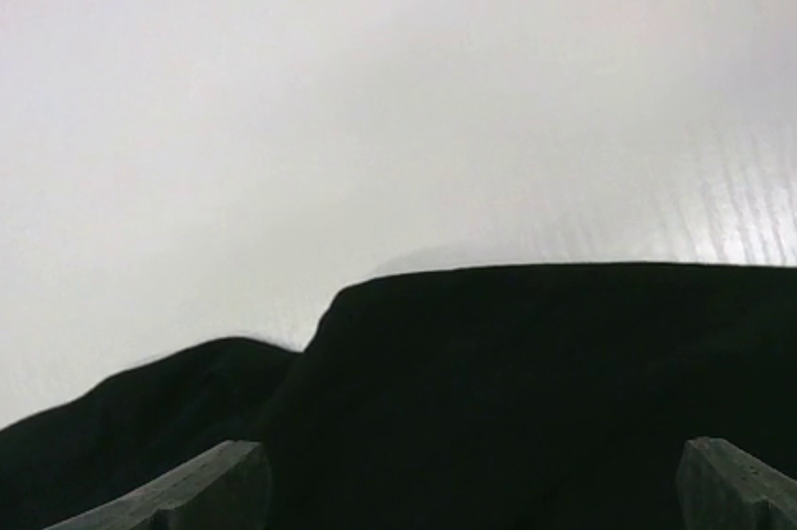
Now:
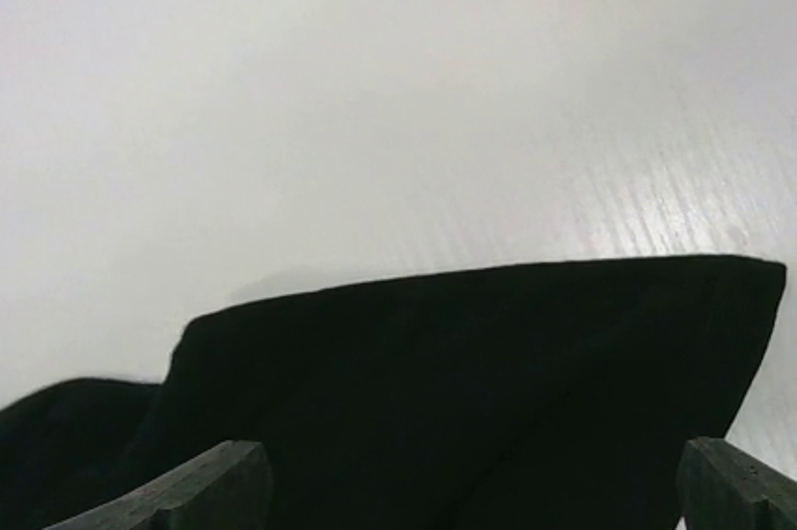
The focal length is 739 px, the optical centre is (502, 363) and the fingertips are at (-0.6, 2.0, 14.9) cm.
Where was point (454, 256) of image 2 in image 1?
[589, 248]
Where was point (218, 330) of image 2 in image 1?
[361, 301]
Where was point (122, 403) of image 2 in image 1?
[268, 364]
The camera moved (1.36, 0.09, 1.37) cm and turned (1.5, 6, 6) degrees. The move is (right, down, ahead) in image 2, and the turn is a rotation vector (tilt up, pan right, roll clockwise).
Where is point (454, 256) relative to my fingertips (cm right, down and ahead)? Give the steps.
Match in image 1: (589, 248)
Lens distortion: small
With the camera's turn undone = (589, 248) rotated by (-1.5, -6, -6) degrees = (500, 264)
Parallax in x = 500 - 454 = 46 px
Pixels from centre = 500 - 502 = -2 px
Depth = (focal length · move right - pixels from centre · move ahead) / parallax = (739 · 1.36 - (-2) · 1.37) / 46 = (1005.04 - (-2.74)) / 46 = 1007.78 / 46 = 21.9 cm
Right of the camera = (x - centre x) · depth / focal length = (454 - 502) · 21.9 / 739 = -1.4 cm
Down from the camera = (y - centre y) · depth / focal length = (256 - 363) · 21.9 / 739 = -3.2 cm
Offset = (right, down, depth) - fingertips = (-1.4, -3.2, 21.9) - (-0.6, 2.0, 14.9) = (-0.8, -5.2, 7.0) cm
If I closed now, would that point be between the fingertips? no
